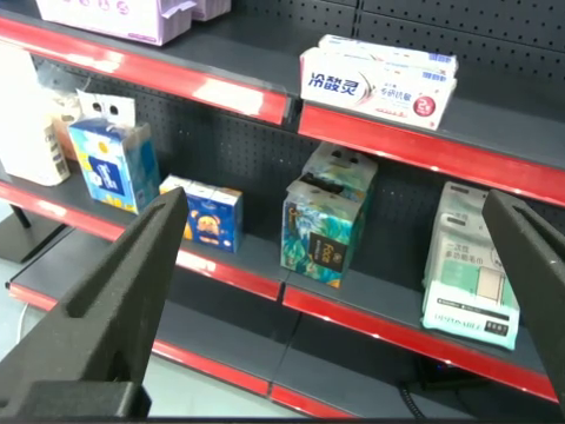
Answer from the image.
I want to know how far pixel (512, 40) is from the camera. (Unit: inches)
I'd estimate 24.5 inches.
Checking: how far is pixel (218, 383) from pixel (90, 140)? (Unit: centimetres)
The distance is about 71.6 centimetres.
